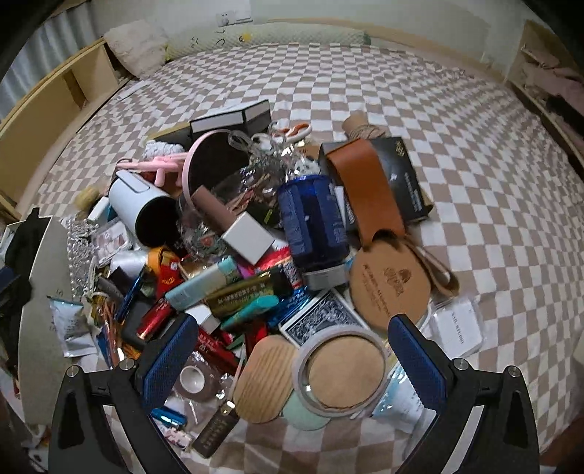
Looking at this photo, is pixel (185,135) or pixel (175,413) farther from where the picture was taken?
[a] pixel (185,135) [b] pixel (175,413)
a
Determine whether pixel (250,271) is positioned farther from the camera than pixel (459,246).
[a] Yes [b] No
b
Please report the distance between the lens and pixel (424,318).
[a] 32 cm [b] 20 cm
b
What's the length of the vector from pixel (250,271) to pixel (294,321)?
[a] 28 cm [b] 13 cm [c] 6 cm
c
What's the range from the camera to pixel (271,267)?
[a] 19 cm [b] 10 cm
a
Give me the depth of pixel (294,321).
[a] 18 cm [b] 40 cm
a
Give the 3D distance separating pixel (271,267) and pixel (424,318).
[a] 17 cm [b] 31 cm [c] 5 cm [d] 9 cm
a
